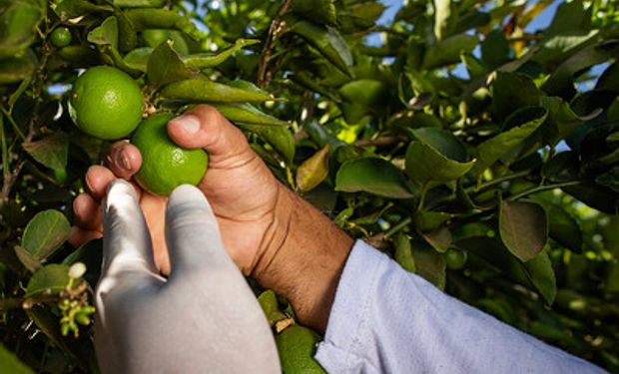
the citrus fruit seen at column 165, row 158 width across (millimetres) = 50
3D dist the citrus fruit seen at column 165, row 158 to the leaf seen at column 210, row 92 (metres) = 0.06
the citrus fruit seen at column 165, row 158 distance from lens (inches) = 27
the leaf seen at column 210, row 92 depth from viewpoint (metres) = 0.66
